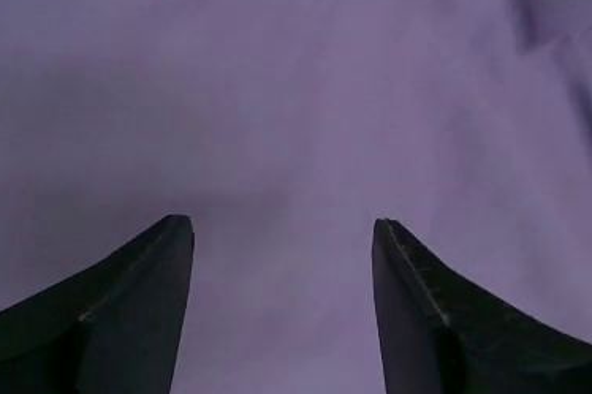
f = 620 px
Distance from the jaw tips to the lavender t-shirt located at [284, 10] along the approach axis?
Options: 2.9 inches | 4.5 inches | 10.9 inches | 7.0 inches
Answer: 4.5 inches
